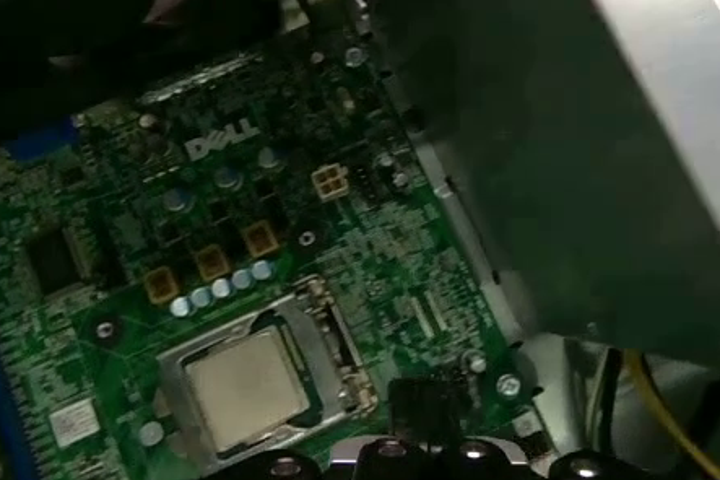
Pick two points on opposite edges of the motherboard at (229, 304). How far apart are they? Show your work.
Physical span ≈ 15.9 cm
Edge pixels: (1, 382), (452, 229)
Span in pixels = √((452 - 1)² + (382 - 229)²) = 476 px
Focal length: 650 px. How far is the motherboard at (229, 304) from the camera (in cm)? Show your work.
Depth = focal length · physical span / span in pixels = 650 · 15.9 / 476 = 21.7 cm
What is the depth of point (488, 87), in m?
0.163
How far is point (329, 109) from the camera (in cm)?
23.7
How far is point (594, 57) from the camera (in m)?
0.110
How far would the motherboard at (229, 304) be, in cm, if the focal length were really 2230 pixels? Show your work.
Depth = focal length · physical span / span in pixels = 2230 · 15.9 / 476 = 74.5 cm
